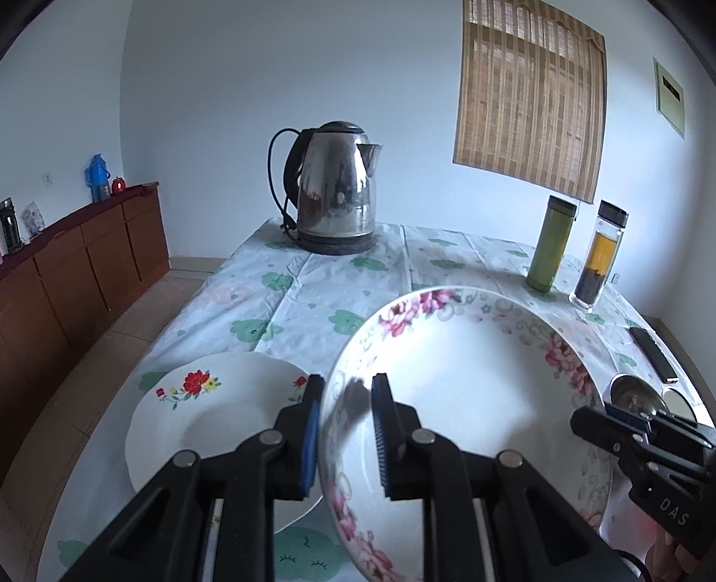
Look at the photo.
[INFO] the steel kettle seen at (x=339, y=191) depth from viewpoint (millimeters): 503
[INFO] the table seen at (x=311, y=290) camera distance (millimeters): 418
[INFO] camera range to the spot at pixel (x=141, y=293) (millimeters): 1726
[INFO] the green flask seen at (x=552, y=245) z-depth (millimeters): 449
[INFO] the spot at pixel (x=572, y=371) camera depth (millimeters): 141
